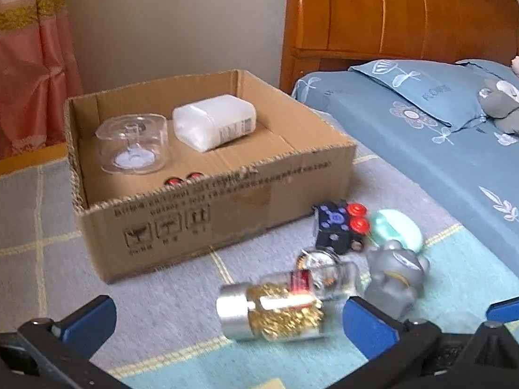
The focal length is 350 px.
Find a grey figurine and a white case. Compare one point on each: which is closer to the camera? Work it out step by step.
Grey figurine: pixel (394, 275), depth ≈ 24.2 cm
White case: pixel (213, 121), depth ≈ 39.2 cm
Compare the depths: 24.2 < 39.2
Answer: grey figurine
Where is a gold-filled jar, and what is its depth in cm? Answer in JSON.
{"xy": [271, 312], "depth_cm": 21.8}
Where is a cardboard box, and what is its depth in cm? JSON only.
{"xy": [233, 201], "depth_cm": 28.1}
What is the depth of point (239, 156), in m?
0.395
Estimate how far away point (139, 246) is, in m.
0.263
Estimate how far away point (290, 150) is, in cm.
41.1
